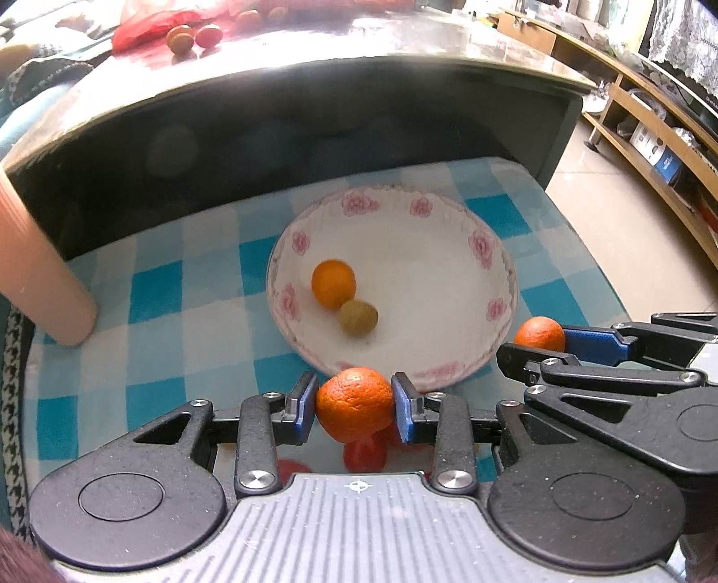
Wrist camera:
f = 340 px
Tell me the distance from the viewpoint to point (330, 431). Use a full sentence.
Point (330, 431) appears at a camera distance of 0.133 m.
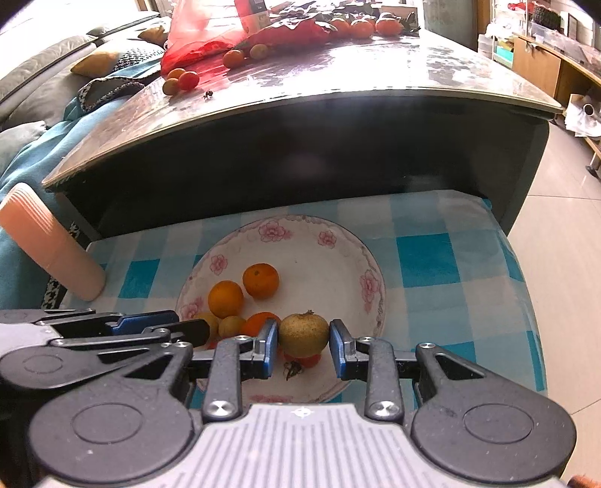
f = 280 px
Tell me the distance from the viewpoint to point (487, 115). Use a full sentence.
Point (487, 115) appears at a camera distance of 0.189 m.
